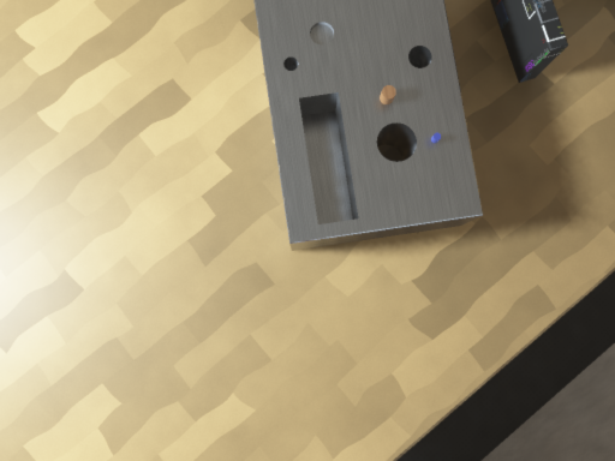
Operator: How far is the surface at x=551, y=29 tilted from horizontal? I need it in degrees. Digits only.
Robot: 1
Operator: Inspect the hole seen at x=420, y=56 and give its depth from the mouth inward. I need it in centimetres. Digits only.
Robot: 2.6
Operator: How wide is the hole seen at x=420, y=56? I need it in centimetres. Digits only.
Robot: 1.3
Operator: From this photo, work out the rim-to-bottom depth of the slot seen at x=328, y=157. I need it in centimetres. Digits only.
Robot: 3.5
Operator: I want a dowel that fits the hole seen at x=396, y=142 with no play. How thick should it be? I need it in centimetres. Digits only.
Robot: 2.2
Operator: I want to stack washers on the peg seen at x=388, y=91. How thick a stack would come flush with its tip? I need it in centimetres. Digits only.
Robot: 1.0
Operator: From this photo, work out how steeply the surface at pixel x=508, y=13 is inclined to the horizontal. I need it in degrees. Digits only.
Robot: 90
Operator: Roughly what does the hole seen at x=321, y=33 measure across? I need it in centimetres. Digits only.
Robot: 1.4
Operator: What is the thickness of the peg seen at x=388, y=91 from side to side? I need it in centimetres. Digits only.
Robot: 0.8
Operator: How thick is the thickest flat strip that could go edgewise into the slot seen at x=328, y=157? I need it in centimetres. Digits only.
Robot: 2.2
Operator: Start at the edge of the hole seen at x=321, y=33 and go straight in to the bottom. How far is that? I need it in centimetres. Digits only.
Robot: 0.3
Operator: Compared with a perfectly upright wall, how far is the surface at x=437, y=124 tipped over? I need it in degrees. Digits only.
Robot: 90
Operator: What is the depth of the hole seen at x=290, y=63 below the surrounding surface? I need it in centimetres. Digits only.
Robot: 1.1
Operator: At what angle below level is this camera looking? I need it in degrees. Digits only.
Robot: 84
